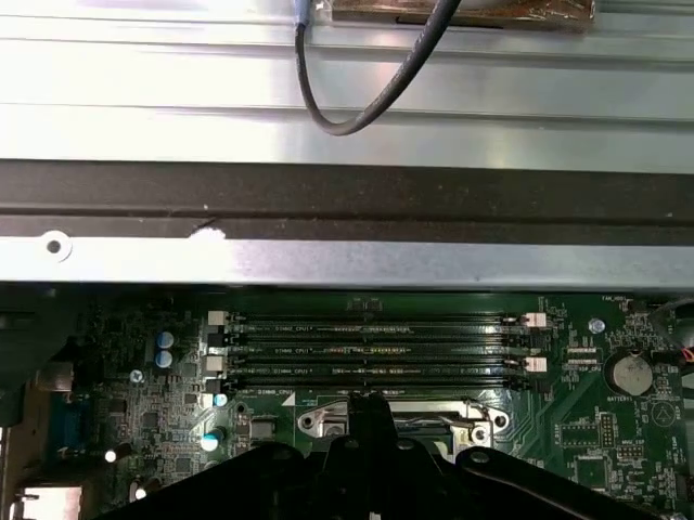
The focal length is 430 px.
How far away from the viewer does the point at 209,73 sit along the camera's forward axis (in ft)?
0.825

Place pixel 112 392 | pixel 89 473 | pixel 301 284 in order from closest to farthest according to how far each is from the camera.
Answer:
pixel 301 284 → pixel 89 473 → pixel 112 392

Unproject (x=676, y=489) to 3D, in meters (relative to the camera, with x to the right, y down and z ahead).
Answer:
(0.165, 0.110, 0.213)

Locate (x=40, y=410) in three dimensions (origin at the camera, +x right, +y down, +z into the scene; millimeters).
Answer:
(-133, 62, 186)

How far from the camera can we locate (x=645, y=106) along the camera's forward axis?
26.4 cm

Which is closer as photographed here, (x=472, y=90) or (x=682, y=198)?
(x=682, y=198)

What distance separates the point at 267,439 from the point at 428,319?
9.8 centimetres

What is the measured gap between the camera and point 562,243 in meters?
0.068

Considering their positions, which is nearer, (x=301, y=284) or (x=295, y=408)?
(x=301, y=284)

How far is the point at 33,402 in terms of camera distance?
0.596ft

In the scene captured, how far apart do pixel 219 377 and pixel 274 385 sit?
0.027 metres

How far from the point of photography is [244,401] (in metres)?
0.210

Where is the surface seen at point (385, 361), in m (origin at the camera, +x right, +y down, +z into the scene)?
(0.020, 0.046, 0.212)

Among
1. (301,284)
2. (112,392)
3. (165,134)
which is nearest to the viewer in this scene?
(301,284)

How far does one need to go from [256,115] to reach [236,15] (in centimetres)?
6.4

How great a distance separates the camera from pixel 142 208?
2.56 inches

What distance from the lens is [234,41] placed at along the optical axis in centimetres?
25.4

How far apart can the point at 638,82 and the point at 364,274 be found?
0.293m

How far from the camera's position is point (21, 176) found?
0.065 m

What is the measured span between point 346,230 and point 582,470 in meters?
0.216

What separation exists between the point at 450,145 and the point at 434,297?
99 millimetres

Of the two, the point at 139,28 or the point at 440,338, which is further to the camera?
the point at 139,28

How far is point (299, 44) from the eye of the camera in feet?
0.832
